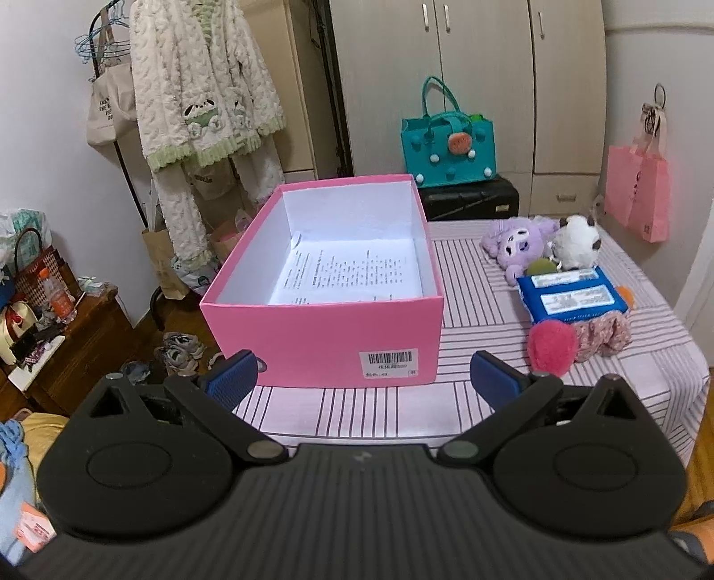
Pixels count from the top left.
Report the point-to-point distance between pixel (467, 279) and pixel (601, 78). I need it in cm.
119.5 cm

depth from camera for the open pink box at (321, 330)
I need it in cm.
26.5 cm

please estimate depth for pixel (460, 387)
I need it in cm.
29.9 cm

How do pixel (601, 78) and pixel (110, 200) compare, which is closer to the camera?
pixel (601, 78)

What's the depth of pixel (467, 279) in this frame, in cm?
43.7 cm

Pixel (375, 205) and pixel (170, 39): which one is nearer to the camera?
pixel (375, 205)

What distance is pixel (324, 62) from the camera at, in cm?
121.0 cm

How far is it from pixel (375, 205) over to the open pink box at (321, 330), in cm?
28.6 cm

